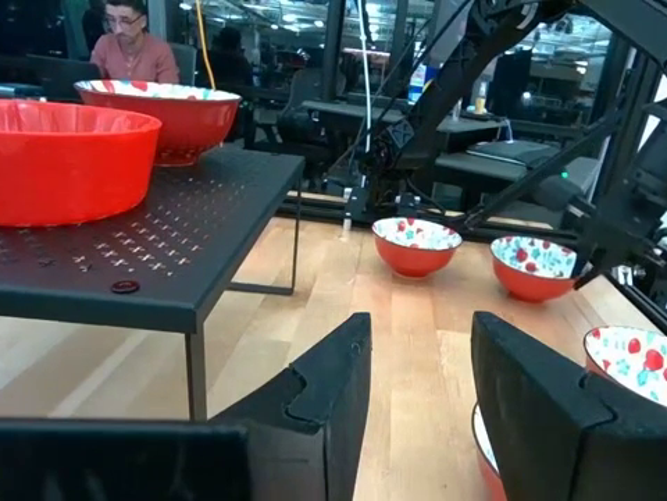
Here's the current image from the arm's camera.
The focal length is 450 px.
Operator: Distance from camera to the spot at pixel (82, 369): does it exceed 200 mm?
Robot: Yes.
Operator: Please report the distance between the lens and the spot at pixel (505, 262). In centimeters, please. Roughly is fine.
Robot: 58 cm.
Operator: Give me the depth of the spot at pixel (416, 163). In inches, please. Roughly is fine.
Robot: 28 in.
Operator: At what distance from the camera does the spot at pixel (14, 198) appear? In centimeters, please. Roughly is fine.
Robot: 22 cm.
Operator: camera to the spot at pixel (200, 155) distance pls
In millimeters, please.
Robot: 427 mm.
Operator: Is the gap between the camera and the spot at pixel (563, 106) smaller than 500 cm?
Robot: Yes.
